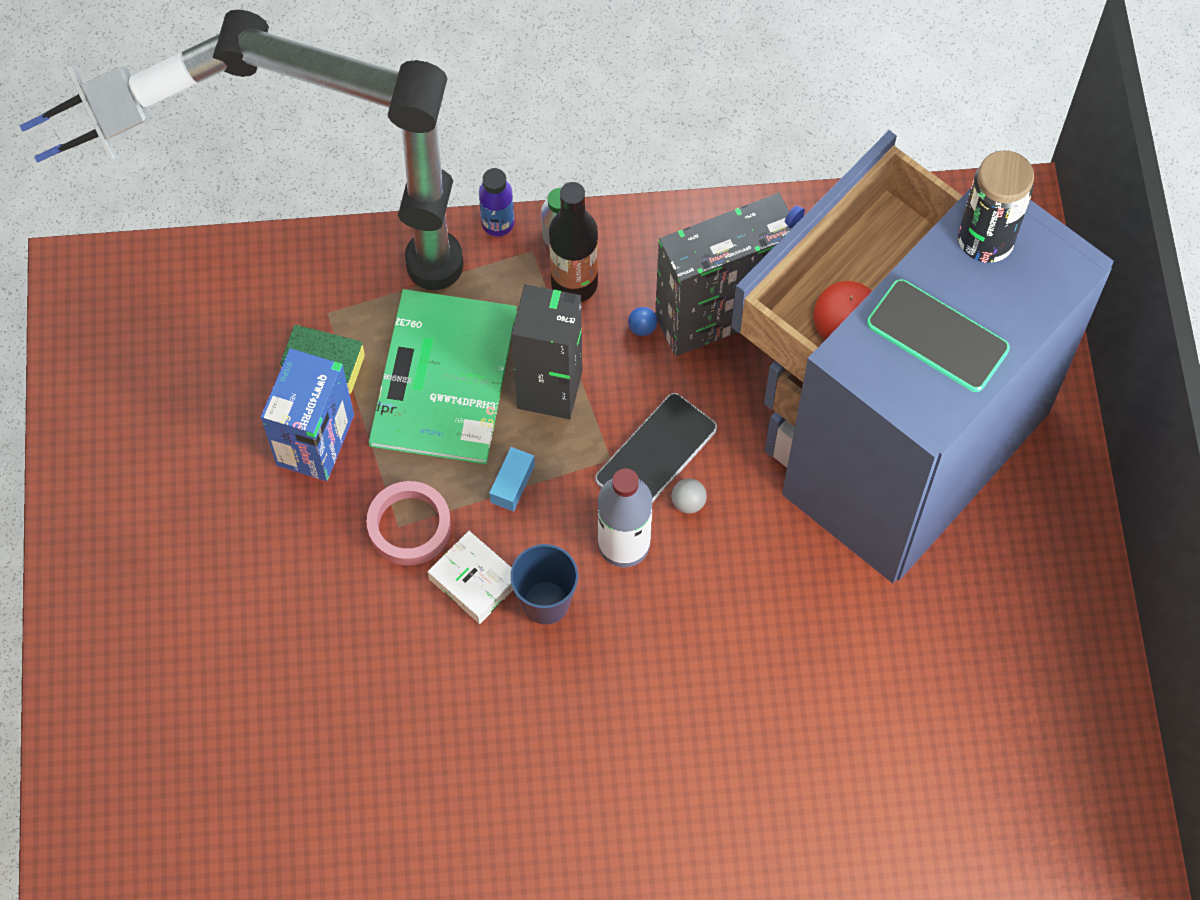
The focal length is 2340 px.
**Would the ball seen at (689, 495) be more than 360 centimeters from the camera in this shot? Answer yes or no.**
No.

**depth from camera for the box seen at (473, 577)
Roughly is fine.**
281 centimeters.

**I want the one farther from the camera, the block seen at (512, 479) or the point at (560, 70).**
The point at (560, 70).

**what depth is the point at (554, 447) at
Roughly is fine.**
291 centimeters.

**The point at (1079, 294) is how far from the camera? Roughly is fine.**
256 centimeters.

